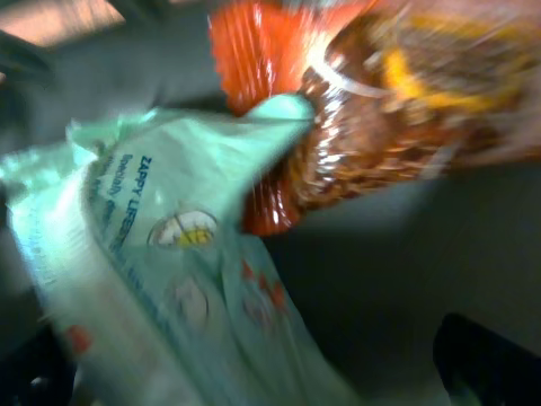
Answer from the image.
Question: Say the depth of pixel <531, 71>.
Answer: Maybe 7.3 centimetres.

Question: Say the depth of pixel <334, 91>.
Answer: Maybe 7.6 centimetres.

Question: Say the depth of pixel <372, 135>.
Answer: Maybe 7.6 centimetres.

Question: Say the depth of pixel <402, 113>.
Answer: Maybe 7.4 centimetres.

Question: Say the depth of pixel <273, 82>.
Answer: Maybe 8.2 centimetres.

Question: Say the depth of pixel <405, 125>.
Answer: Maybe 7.5 centimetres.

